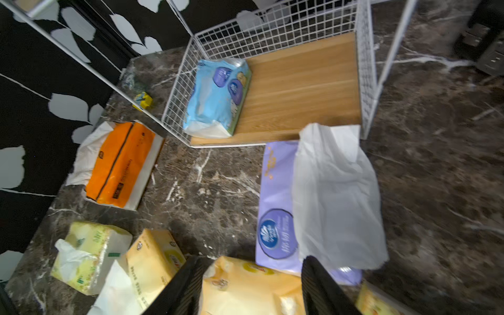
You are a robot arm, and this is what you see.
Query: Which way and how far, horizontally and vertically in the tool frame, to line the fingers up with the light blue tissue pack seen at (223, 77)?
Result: 2.0 in left / 2.9 in up
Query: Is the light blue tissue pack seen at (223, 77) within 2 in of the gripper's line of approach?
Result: No
